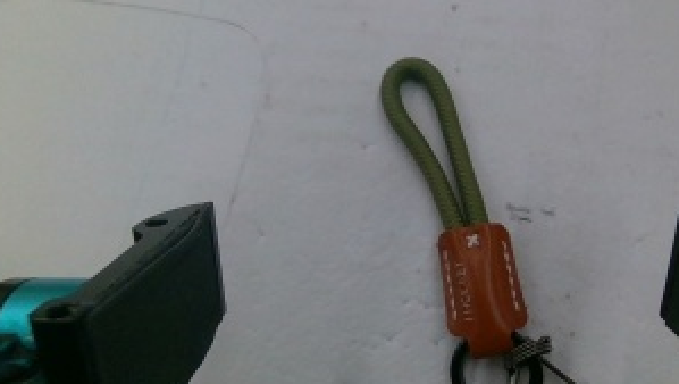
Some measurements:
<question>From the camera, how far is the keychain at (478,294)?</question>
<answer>It's about 14.4 cm away.</answer>
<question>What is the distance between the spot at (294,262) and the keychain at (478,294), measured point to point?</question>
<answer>Straight line: 6.4 cm.</answer>
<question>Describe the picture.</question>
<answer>A keychain with a green cord loop and a brown leather piece lies on a whitish surface, with black gripper jaws visible at the left and right edges.</answer>
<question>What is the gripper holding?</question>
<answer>Nothing.</answer>
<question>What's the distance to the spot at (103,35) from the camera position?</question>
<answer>It's 21.9 cm away.</answer>
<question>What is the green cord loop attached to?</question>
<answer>The green cord loop is attached to a brown leather piece with white stitching.</answer>
